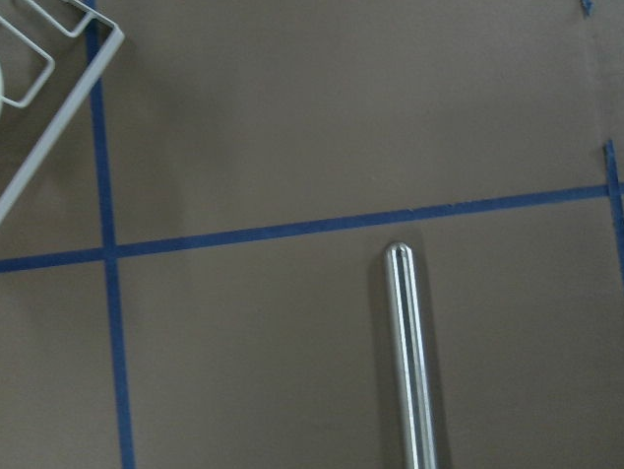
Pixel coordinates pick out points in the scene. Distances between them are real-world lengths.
- how far away is pixel (362, 311) from pixel (109, 15)
No need to be exact. Answer in a sentence.
- The actual distance between pixel (109, 15) and pixel (362, 311) is close to 31 centimetres.
- Estimate the camera's range to pixel (57, 214). No need to be exact. Answer in a sentence.
- The depth of pixel (57, 214) is 36 centimetres.
- Are the camera and pixel (194, 93) less than 21 centimetres apart?
- No
- Next, the distance between pixel (194, 93) and pixel (323, 152). No need to be exact. Answer in a sentence.
- The distance of pixel (194, 93) from pixel (323, 152) is about 11 centimetres.
- Depth reading at pixel (323, 152)? No need to be exact. Answer in a sentence.
- Measured from the camera, pixel (323, 152) is 37 centimetres away.
